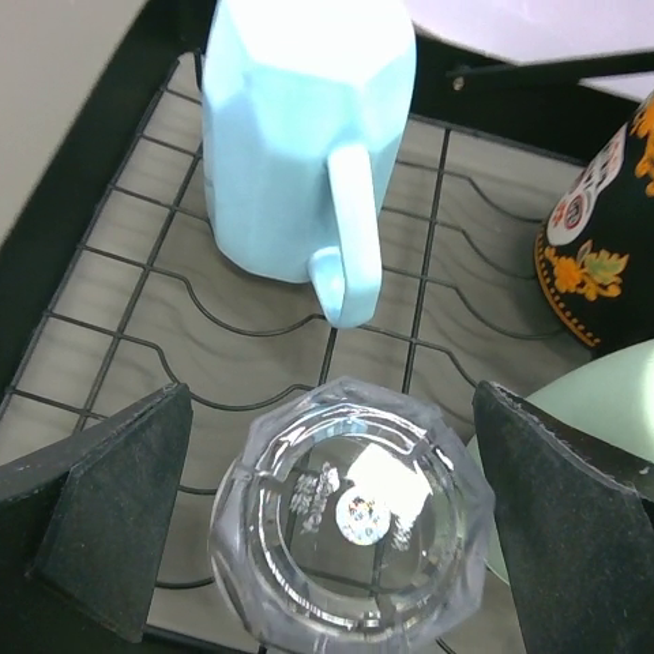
> vertically in the picture, does the dark flowered mug located at [649, 239] go down or up to reach the light blue handled mug located at [307, 78]?
up
> The light blue handled mug located at [307, 78]: which way does the dark flowered mug located at [649, 239] have to move to get there, right or left?
left
